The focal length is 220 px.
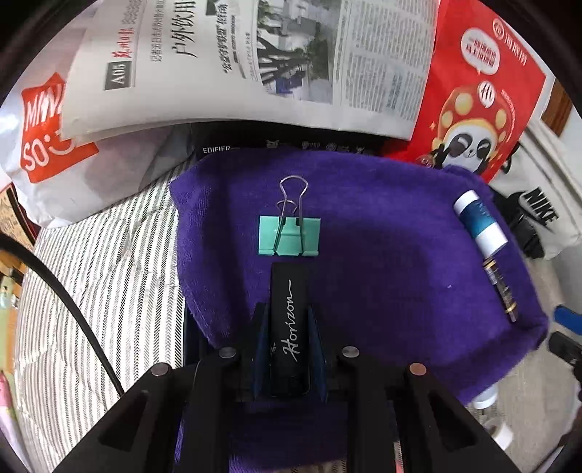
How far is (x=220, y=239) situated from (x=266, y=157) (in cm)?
8.0

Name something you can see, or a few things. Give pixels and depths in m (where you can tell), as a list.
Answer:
- newspaper (255, 62): 0.106 m
- black Horizon case (289, 320): 0.117 m
- white Miniso bag (44, 142)
- green clip (289, 237): 0.150 m

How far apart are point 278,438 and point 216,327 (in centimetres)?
7.4

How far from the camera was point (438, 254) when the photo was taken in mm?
173

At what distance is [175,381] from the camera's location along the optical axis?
66 millimetres

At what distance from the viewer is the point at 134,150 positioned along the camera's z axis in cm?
14.3

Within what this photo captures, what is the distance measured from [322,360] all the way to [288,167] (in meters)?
0.149

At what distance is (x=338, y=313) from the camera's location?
13.8 centimetres

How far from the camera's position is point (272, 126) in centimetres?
18.4

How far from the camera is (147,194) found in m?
0.186

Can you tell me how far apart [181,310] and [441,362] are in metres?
0.191

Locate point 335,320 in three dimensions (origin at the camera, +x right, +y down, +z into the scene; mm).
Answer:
(31, 43, 135)

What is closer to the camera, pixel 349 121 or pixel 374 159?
pixel 349 121

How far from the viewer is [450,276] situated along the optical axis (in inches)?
6.36

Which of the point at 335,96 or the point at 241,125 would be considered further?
the point at 241,125

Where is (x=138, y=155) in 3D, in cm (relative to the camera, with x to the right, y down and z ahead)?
(-12.9, -8.5, 15.1)

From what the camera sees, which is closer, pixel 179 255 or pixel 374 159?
pixel 179 255

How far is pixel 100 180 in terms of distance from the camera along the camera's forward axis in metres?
0.133
